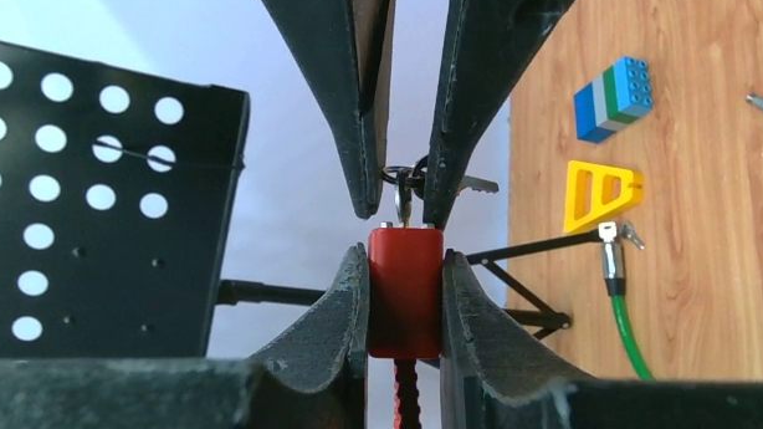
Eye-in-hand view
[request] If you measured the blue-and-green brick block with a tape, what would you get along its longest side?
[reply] 0.102 m
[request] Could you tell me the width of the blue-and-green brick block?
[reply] 0.067 m
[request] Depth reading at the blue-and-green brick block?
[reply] 0.615 m
